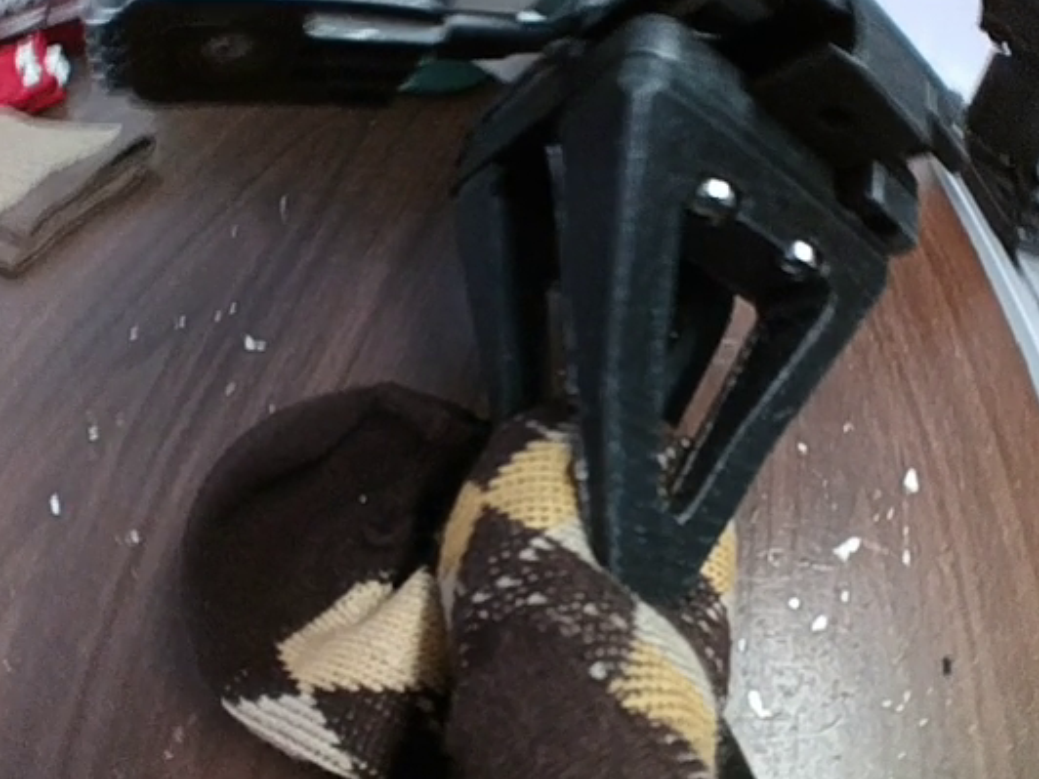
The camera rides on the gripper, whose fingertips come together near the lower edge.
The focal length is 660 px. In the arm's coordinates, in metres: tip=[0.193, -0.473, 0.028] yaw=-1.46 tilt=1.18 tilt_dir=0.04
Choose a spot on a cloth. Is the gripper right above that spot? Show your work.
Cloth: at (407, 662)
Going straight down, the gripper lands at: (601, 743)
Error right in the image ≈ -0.029 m
Error up in the image ≈ 0.007 m
Image right, in the arm's axes = (cos(yaw), sin(yaw)) = (cos(-1.46), sin(-1.46)) = (0.111, -0.994)
Image up, in the arm's axes = (-sin(yaw), cos(yaw)) = (0.994, 0.111)
Move = error right × image right + error up × image up = -0.029 × (0.111, -0.994) + 0.007 × (0.994, 0.111) = (0.004, 0.030) m
Goal = tip + move = (0.193, -0.473) + (0.004, 0.030) = (0.197, -0.443) m
Distance to move = √(0.004² + 0.030²) = 0.030 m
Lined up (within 0.02 m)? 0.030 ≥ 0.02, so no
